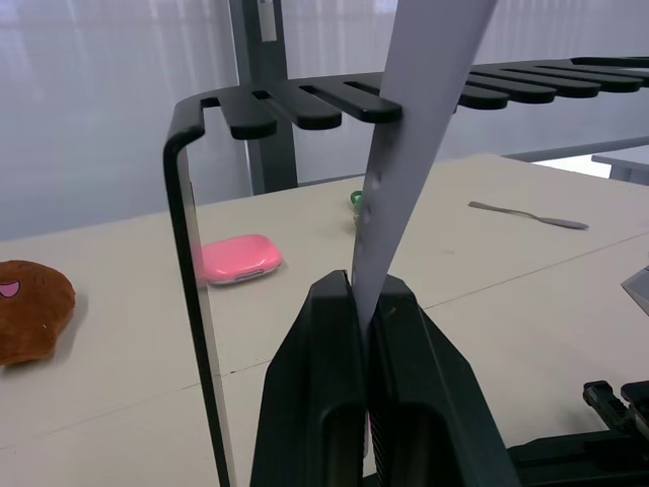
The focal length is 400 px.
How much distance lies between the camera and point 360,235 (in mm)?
72

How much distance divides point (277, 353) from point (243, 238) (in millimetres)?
346

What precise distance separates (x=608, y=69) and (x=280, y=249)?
14.17 inches

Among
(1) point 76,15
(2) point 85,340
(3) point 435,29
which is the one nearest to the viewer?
(3) point 435,29

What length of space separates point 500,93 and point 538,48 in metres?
1.067

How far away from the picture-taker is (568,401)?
21.5 centimetres

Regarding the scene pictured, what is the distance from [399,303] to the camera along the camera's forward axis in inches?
2.84

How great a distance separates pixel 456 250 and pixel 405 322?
0.355 metres

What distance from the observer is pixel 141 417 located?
0.756ft

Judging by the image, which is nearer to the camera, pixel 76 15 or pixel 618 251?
pixel 618 251

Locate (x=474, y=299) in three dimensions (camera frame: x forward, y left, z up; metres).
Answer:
(0.317, -0.128, -0.048)

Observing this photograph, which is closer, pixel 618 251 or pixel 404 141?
pixel 404 141

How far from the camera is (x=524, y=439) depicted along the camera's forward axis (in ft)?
0.647

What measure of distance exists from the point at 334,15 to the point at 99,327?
0.690 meters

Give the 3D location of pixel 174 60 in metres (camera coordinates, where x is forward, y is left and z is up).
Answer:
(0.699, 0.251, 0.321)

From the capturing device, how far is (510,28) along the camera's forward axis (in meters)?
0.877

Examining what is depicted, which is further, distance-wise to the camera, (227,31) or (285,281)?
(227,31)

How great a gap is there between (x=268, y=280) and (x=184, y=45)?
53.7 centimetres

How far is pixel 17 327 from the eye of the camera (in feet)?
0.908

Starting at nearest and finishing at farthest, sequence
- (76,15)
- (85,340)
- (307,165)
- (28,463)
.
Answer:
(28,463), (85,340), (76,15), (307,165)

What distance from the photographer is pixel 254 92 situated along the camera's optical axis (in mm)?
82

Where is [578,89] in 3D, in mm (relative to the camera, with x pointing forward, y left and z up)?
(78, -53, 31)

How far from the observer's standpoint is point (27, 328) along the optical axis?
0.912 ft
